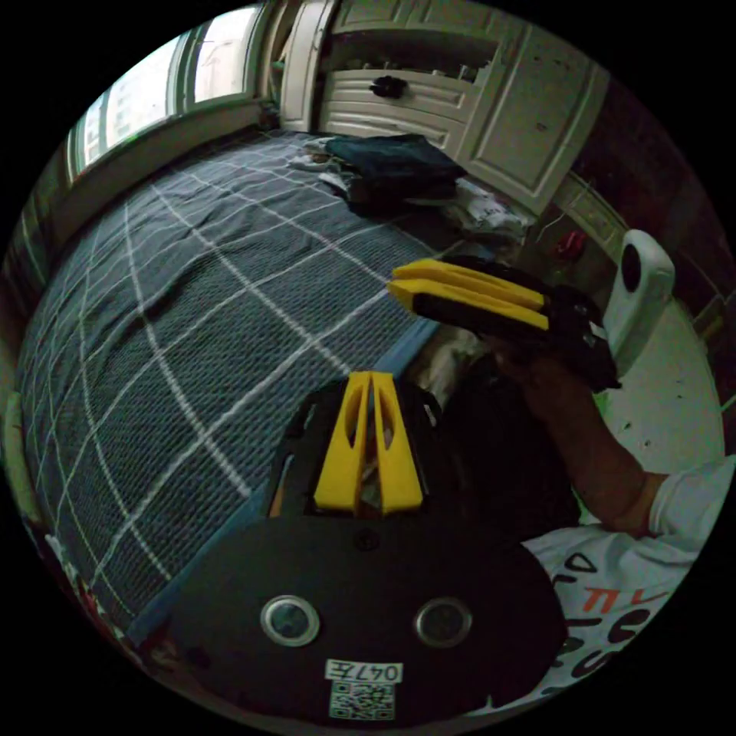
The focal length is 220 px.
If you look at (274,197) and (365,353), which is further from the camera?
(274,197)

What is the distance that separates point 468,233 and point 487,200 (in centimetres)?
25.0

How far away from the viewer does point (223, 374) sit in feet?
1.105

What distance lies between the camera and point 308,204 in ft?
2.039

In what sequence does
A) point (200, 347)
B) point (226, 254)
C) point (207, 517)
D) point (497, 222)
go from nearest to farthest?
1. point (207, 517)
2. point (200, 347)
3. point (226, 254)
4. point (497, 222)

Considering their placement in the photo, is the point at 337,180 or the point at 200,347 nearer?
the point at 200,347

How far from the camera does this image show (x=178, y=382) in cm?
31.2

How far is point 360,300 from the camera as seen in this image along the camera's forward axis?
459mm

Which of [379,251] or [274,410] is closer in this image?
[274,410]

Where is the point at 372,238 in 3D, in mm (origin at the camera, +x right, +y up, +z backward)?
(9, 404, -569)

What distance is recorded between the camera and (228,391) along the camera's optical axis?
0.327 meters

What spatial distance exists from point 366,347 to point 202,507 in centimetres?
40.9

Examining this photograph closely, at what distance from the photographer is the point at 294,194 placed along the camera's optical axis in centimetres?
65.2

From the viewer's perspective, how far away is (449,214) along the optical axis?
2.188ft

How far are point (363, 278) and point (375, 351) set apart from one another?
20.0 centimetres

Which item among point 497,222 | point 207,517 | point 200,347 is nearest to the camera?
point 207,517

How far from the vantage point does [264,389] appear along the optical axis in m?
0.343

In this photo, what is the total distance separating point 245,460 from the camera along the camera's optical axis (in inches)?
11.51

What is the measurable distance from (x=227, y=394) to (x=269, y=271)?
30.7 centimetres

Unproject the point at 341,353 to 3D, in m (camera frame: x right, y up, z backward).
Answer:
(-0.053, 0.039, -0.400)

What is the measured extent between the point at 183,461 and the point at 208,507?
0.280ft

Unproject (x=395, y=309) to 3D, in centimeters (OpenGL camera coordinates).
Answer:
(5.8, 14.6, -46.8)

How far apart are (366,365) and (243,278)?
1.184ft
